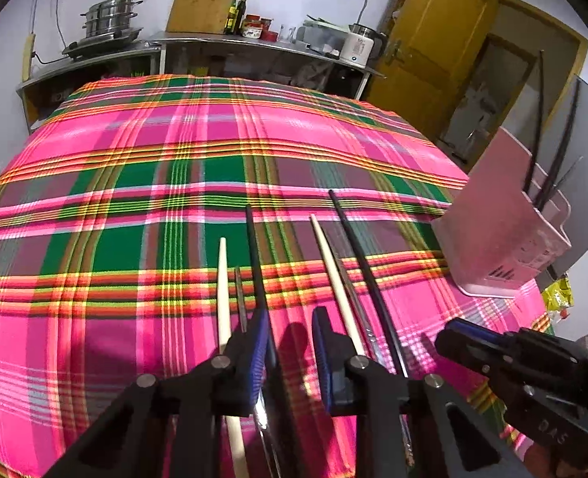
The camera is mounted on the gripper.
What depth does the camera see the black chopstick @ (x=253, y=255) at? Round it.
16 cm.
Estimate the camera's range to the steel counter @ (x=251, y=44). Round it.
81 cm.
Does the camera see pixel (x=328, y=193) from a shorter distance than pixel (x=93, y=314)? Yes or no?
No.
